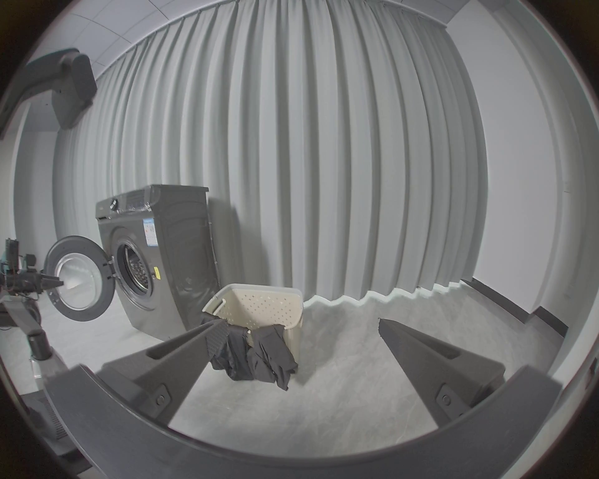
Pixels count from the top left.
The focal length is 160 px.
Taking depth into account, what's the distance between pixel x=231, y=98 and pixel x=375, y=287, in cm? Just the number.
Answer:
175.9
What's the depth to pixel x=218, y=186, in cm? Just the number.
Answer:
98.6
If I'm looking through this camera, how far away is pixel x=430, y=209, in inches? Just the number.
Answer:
39.1
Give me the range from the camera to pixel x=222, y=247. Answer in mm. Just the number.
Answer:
1069
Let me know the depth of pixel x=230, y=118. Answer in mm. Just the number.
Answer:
905
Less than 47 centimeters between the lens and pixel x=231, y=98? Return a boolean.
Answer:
False
